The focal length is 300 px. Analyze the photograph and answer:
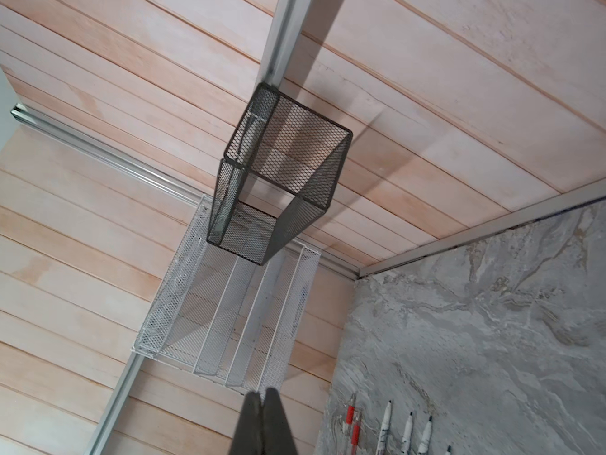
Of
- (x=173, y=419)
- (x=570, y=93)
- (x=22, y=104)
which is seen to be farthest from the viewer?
(x=22, y=104)

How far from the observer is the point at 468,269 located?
1.604 feet

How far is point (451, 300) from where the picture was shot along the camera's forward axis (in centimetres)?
49.1

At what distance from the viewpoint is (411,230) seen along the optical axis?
0.620 meters

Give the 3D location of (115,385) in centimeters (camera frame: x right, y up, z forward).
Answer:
(-39.2, -30.8, 57.7)

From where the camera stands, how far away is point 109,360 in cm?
61.2

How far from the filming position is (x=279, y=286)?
727 millimetres

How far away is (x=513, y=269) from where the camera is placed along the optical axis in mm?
421

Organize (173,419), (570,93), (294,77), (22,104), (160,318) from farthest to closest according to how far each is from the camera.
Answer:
1. (22,104)
2. (173,419)
3. (160,318)
4. (294,77)
5. (570,93)

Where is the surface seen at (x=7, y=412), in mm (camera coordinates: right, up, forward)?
(-596, -351, 523)

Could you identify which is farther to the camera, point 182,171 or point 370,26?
point 182,171

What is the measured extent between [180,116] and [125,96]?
117mm

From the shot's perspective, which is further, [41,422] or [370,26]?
[41,422]

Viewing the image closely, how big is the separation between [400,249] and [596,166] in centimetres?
34.4

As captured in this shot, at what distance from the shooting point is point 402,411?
0.482 meters

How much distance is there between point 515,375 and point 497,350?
3.4cm

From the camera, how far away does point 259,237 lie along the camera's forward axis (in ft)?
2.186

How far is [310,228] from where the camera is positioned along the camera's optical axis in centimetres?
76.2

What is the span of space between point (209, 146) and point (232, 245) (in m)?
0.197

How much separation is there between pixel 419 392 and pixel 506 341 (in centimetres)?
14.5

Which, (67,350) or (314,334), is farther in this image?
(314,334)

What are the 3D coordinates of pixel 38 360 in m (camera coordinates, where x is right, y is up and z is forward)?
(-0.563, -0.266, 0.564)

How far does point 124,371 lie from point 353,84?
65.9 cm
